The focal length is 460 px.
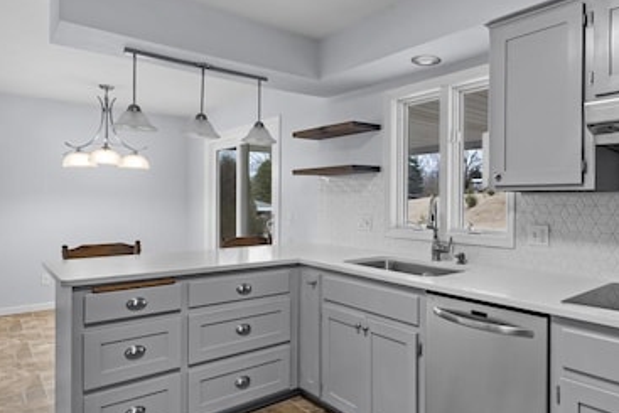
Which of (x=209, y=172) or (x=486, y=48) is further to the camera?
(x=209, y=172)

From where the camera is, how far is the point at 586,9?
5.81 ft

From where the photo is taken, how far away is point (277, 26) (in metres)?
3.37

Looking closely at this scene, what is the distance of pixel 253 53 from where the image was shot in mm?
3285

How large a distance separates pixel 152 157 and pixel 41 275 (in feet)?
6.24

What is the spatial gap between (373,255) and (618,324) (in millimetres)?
2011

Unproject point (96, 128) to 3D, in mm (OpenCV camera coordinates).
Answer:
(-2502, -941, 6290)

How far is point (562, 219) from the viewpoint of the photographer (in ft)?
7.22

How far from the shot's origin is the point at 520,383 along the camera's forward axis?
165 cm

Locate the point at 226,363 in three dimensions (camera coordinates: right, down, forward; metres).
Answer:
(-0.45, 0.92, 2.83)

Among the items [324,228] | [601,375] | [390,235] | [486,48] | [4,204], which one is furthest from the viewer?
[4,204]

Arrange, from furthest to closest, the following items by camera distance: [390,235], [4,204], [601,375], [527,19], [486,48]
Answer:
[4,204]
[390,235]
[486,48]
[527,19]
[601,375]

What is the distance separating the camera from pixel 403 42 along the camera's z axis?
2.74 metres

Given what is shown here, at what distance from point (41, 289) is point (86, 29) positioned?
4.24m

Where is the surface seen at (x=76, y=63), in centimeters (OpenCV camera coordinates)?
(-195, -124, 452)

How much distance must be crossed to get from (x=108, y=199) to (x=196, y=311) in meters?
4.22

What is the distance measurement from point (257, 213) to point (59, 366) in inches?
122

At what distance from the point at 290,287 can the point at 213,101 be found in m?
3.67

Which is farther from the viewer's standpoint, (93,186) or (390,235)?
(93,186)

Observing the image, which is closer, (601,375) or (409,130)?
(601,375)

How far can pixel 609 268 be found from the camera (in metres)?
1.97

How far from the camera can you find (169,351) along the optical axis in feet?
8.69

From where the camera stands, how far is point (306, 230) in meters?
4.41
